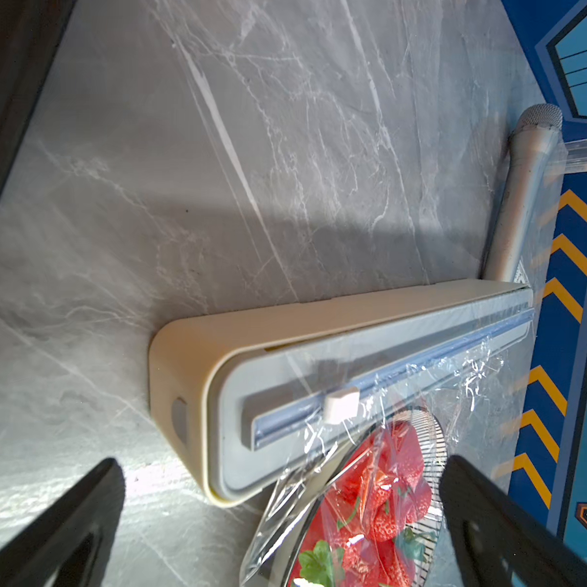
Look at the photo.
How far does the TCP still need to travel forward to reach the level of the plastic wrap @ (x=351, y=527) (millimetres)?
55
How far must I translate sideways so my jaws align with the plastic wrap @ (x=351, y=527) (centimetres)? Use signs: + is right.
4.1
